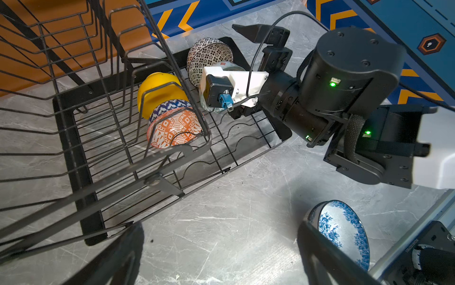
**Question:** Suppose the planner mirrors the frame horizontally. Which side, left or right, holds the blue-white floral bowl at x=332, y=217?
**Answer:** left

**Question:** Would turning the camera to the left make the blue-white floral bowl at x=332, y=217 drift toward the edge of the frame?
**Answer:** yes

